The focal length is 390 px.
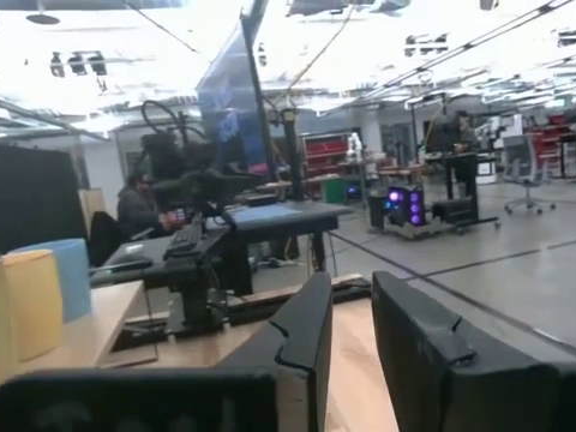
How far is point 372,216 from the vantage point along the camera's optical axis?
523.1 centimetres

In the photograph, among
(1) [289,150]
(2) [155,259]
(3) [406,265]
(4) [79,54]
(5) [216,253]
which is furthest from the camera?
(4) [79,54]

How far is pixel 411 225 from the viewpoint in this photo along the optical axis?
465.6 centimetres

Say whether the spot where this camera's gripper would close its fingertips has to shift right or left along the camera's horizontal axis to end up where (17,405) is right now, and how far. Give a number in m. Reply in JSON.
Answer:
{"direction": "left", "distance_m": 0.043}

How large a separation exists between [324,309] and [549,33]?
6698mm

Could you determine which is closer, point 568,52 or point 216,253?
point 216,253

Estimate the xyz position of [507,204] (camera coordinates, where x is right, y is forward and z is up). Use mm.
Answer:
(2926, 4984, 152)

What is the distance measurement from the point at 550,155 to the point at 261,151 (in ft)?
18.29

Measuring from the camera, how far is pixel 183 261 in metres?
0.77

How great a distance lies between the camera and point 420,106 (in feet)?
17.28

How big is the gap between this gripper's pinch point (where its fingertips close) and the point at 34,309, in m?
0.44

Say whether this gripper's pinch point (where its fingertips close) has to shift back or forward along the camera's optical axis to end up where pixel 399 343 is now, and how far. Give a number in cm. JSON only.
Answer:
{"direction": "back", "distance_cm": 2.8}

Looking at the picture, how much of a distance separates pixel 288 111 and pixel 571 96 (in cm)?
560.9

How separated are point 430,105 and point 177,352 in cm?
534.9

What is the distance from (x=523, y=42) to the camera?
16.850ft

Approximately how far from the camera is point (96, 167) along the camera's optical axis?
4.91 metres

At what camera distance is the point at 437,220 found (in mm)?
4640

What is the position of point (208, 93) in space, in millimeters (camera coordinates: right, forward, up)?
(-295, 1472, 459)

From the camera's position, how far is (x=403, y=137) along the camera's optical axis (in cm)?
513.9

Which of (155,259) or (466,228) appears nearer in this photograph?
(155,259)

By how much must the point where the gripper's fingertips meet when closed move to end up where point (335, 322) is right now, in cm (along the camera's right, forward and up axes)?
(7.6, 64.7, -18.9)

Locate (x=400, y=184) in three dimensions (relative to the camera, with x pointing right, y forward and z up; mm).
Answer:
(1446, 4911, 408)

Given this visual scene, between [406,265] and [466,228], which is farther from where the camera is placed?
[466,228]

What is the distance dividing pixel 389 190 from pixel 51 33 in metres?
4.41

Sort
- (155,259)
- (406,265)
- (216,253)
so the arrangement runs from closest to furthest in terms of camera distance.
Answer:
1. (216,253)
2. (155,259)
3. (406,265)

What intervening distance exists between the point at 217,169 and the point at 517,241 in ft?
13.22

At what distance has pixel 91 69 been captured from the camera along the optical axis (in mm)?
4834
